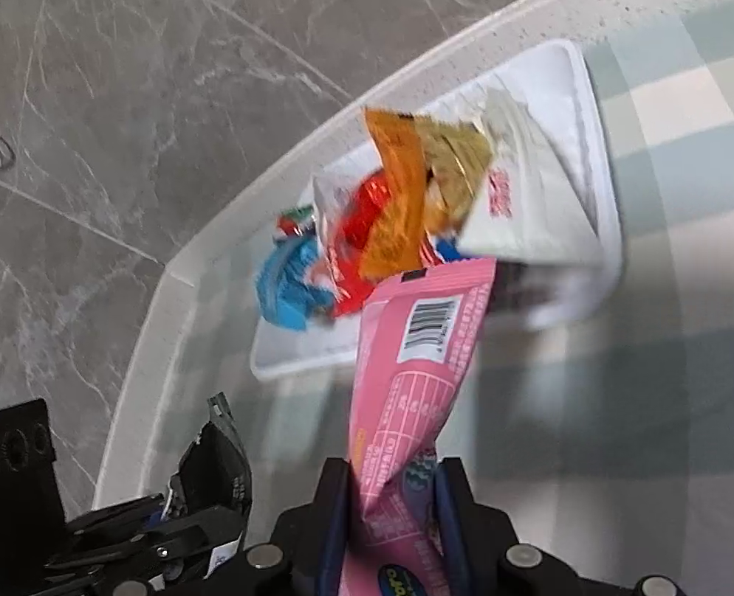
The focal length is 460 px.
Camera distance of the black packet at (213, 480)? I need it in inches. 7.6
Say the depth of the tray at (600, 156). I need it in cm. 17.6
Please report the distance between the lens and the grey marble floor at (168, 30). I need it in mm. 301
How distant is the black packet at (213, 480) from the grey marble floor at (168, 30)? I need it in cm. 34.2
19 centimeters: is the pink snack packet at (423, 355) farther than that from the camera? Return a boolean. False
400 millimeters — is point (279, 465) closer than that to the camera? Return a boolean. True
